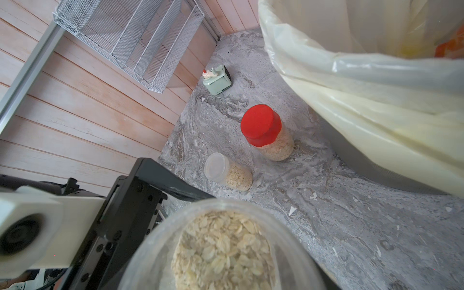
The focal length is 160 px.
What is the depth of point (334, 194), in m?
0.292
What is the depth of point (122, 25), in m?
0.541
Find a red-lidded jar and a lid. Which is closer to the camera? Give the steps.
Red-lidded jar: pixel (264, 131), depth ≈ 27.2 cm
Lid: pixel (216, 164), depth ≈ 32.6 cm
Compare the depths: 27.2 < 32.6
Answer: red-lidded jar
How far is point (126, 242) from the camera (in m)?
0.142
